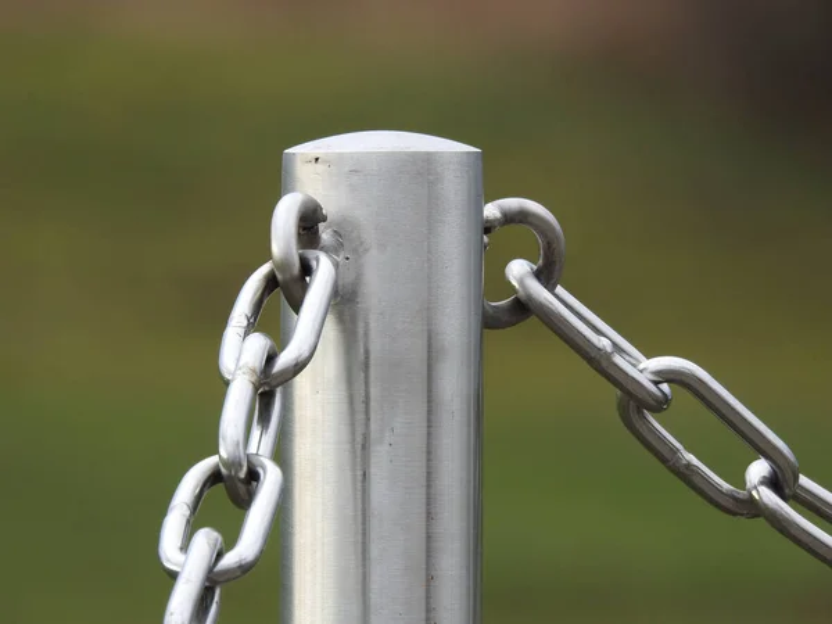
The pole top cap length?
6.0 centimetres.
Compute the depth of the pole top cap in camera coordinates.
67.6 centimetres.
